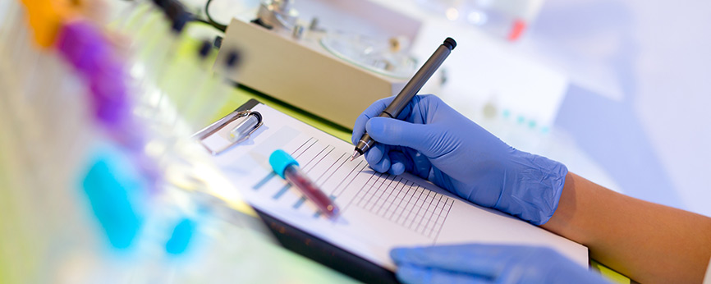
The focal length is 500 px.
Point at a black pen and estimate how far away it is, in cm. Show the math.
Location: (408, 92)
Edges: (350, 159), (452, 39)
Span in pixels = √((452 - 350)² + (159 - 39)²) = 157 px
Actual span ≈ 14.0 cm
Depth = focal length × actual span / span in pixels = 500 × 14.0 / 157 = 44.6 cm
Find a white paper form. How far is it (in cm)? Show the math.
Location: (364, 196)
Edges: (203, 140), (584, 265)
Span in pixels = √((584 - 203)² + (265 - 140)²) = 401 px
Actual span ≈ 31.8 cm
Depth = focal length × actual span / span in pixels = 500 × 31.8 / 401 = 39.7 cm
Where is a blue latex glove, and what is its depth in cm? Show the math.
Location: (461, 158)
Edges: (359, 116), (559, 199)
Span in pixels = √((559 - 359)² + (199 - 116)²) = 217 px
Actual span ≈ 19.2 cm
Depth = focal length × actual span / span in pixels = 500 × 19.2 / 217 = 44.2 cm
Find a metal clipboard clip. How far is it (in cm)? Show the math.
Location: (236, 132)
Edges: (200, 142), (261, 116)
Span in pixels = √((261 - 200)² + (142 - 116)²) = 66 px
Actual span ≈ 5.6 cm
Depth = focal length × actual span / span in pixels = 500 × 5.6 / 66 = 42.4 cm
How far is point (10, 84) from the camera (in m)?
0.283
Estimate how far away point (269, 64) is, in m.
0.552
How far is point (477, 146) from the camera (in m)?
0.438
